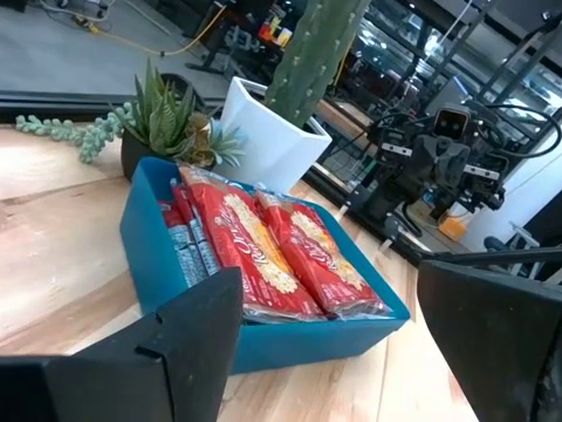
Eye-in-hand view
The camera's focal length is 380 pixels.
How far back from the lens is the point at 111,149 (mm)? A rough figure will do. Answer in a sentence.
The depth is 457 millimetres.
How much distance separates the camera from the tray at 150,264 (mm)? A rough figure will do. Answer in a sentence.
That's 290 millimetres.
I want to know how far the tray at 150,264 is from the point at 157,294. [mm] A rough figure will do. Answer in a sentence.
It comes to 28 millimetres.
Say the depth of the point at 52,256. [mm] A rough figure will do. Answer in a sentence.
Its depth is about 281 millimetres.
